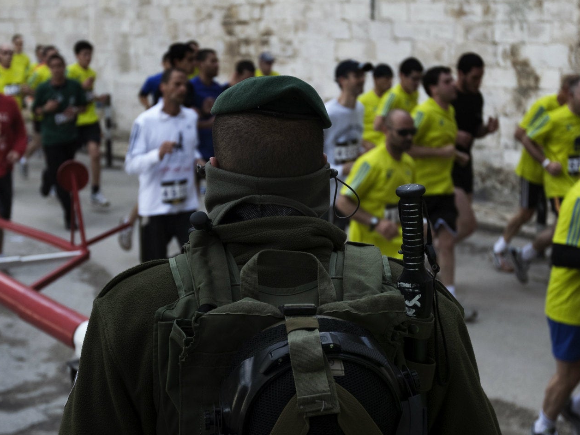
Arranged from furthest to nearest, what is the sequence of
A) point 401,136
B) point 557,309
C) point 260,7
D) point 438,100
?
point 260,7, point 438,100, point 401,136, point 557,309

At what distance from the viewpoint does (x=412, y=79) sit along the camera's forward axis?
915cm

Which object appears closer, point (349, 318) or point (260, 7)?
point (349, 318)

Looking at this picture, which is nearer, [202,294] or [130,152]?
[202,294]

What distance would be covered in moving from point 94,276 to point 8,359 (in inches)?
90.3

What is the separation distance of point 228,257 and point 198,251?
2.5 inches

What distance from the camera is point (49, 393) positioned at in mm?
5977

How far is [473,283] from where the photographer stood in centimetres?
850

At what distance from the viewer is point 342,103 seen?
27.9 feet

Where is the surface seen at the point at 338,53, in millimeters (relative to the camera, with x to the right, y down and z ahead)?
(665, -2252, 13172)

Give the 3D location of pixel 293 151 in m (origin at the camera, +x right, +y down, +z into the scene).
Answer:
(0.01, -0.13, 1.91)

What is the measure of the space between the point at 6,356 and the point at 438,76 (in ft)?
13.6

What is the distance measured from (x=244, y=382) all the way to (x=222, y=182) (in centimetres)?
47

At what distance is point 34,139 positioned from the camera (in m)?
13.9

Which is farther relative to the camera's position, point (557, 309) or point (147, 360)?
point (557, 309)

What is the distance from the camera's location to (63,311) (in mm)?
3246

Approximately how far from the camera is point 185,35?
53.3 feet

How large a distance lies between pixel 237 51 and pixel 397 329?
13.7 meters

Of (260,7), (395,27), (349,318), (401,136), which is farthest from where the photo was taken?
(260,7)

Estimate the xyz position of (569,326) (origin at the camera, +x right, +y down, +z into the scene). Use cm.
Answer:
(143, 56, 489)

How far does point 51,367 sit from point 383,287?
5004mm

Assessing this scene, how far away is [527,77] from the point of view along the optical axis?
35.1ft

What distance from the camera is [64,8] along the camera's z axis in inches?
765
